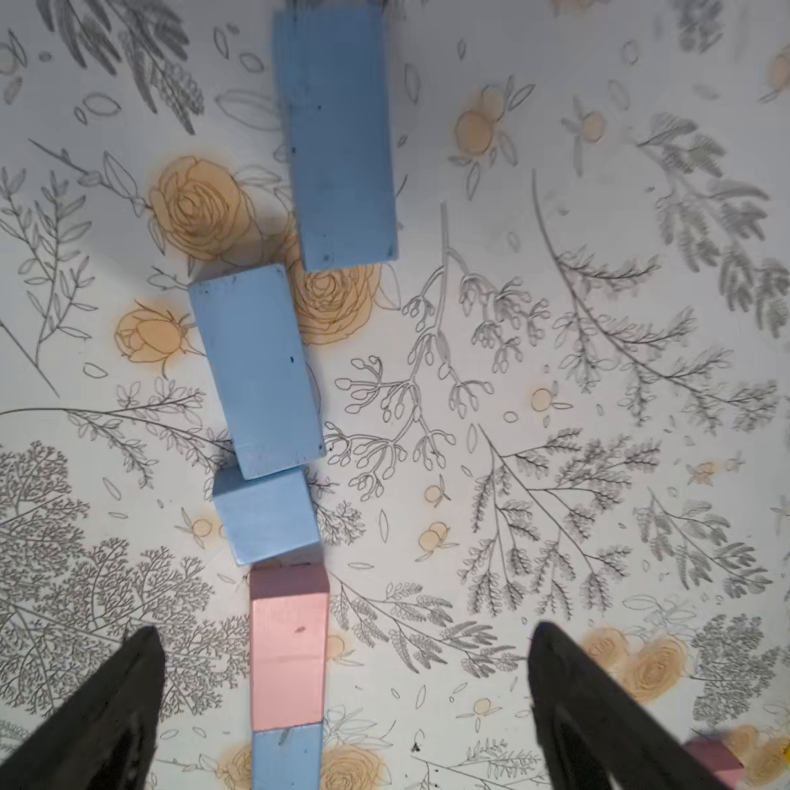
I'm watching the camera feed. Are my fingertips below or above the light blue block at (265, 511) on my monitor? Below.
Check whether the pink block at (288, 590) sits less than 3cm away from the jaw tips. No.
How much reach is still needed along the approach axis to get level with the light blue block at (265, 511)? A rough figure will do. 5cm.
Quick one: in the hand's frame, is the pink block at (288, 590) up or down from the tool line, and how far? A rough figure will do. 5cm down.
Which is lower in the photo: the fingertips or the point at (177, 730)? The point at (177, 730).
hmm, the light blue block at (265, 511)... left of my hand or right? Left.
